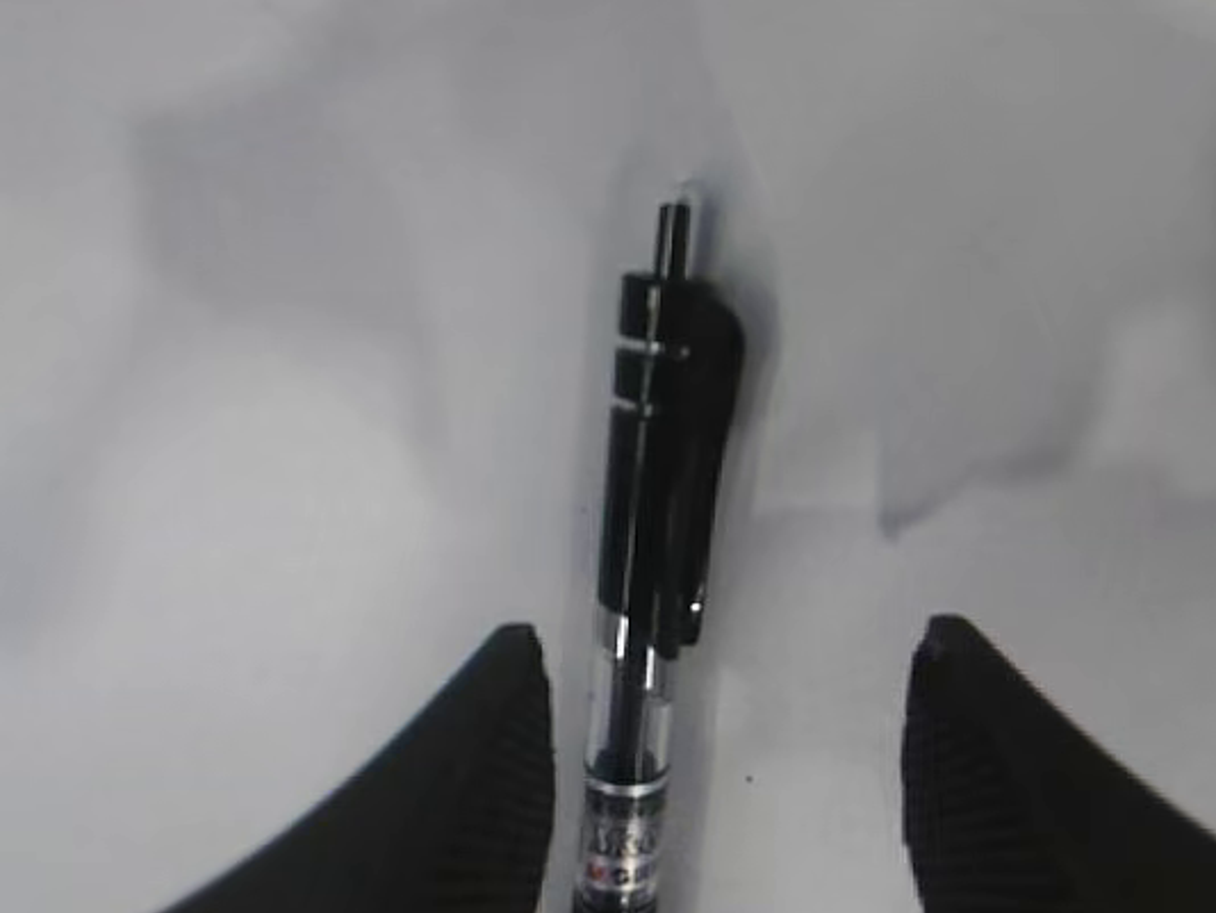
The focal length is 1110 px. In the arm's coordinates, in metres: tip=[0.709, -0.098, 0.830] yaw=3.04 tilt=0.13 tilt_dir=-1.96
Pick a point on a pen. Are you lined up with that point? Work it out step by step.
Pen: pixel (650, 486)
Spot straight below the gripper: (713, 565)
Offset right in the picture ≈ -0.008 m
Offset up in the picture ≈ 0.012 m
Picture right, in the arm's axes = (cos(yaw), sin(yaw)) = (cos(3.04), sin(3.04)) = (-0.995, 0.101)
Picture up, in the arm's axes = (-sin(yaw), cos(yaw)) = (-0.101, -0.995)
Move = offset right × picture right + offset up × picture up = -0.008 × (-0.995, 0.101) + 0.012 × (-0.101, -0.995) = (0.007, -0.013) m
Target = tip + move = (0.709, -0.098) + (0.007, -0.013) = (0.716, -0.111) m
Length of the move = √(0.007² + (-0.013)²) = 0.015 m
Lined up (within 0.02 m)? 0.015 < 0.02, so yes
